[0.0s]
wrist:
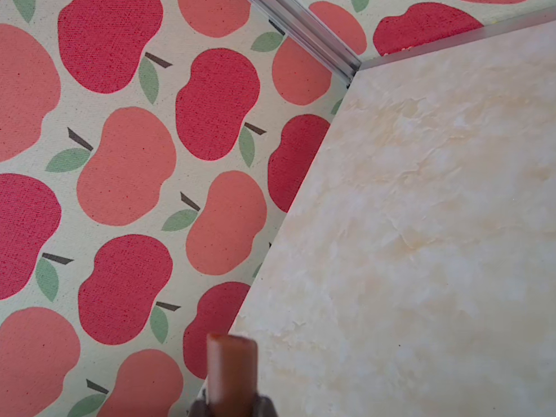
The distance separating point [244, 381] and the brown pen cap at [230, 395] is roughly 4 mm.
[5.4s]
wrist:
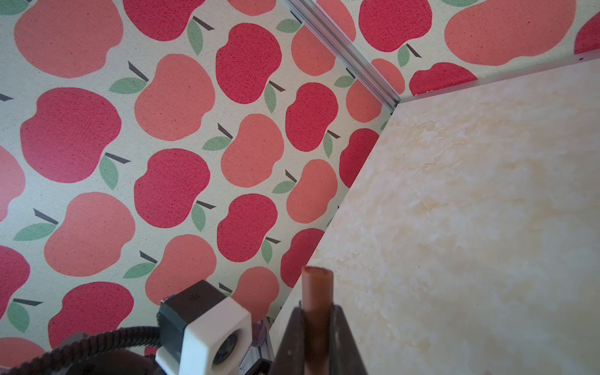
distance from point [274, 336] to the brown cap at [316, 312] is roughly 613 mm
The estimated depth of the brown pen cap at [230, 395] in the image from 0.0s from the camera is 87 mm.
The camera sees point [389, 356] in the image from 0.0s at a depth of 401 mm.
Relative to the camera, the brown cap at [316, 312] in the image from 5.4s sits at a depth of 89 mm.
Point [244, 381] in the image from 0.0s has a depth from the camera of 88 mm.
